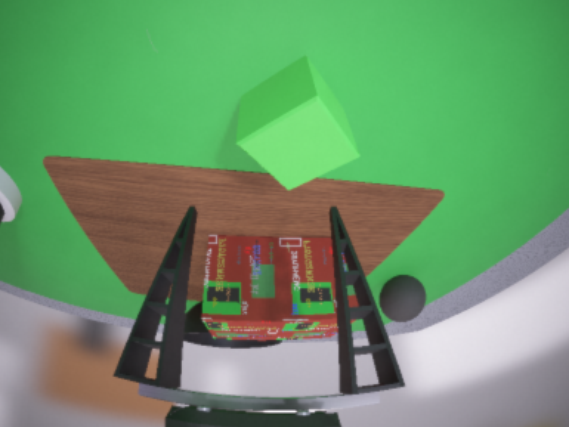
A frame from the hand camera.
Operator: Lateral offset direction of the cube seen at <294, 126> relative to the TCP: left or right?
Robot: Right
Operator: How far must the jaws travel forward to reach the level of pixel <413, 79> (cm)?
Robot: About 5.0 cm
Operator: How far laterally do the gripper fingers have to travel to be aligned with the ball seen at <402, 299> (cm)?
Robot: Right: 16.5 cm
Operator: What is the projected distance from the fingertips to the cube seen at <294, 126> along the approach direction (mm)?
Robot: About 7 mm
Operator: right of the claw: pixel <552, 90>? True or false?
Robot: True
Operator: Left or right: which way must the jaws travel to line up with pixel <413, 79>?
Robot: Right
